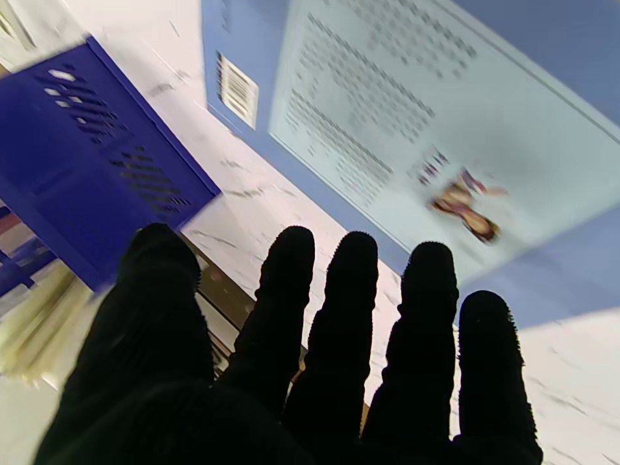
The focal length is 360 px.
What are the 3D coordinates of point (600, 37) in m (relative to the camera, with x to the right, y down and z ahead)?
(0.073, -0.049, 0.086)

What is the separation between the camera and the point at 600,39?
3.42 inches

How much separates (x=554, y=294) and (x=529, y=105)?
85mm

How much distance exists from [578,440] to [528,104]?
212mm

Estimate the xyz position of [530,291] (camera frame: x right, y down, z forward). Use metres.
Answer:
(0.100, 0.027, 0.155)

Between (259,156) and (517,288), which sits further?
(259,156)

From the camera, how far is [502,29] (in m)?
0.100

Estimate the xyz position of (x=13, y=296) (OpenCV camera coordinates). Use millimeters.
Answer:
(-364, 79, 445)

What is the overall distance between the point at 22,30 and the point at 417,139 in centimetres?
46.4

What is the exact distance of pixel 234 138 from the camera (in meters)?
0.245

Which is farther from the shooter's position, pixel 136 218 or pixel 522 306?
pixel 136 218

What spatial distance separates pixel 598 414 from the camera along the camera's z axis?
0.174m

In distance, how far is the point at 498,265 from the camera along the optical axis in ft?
0.516

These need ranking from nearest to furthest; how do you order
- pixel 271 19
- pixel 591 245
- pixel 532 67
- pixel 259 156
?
pixel 532 67
pixel 591 245
pixel 271 19
pixel 259 156

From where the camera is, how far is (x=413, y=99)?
0.134 m

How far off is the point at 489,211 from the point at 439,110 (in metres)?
0.046

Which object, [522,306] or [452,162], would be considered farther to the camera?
[522,306]

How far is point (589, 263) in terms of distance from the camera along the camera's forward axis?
12.6 centimetres

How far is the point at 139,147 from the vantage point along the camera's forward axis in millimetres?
295

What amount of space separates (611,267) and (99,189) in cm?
31.4

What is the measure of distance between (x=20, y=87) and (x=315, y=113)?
0.236 m

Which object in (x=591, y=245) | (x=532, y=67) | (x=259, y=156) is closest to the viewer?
(x=532, y=67)

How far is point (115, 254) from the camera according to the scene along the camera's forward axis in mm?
277
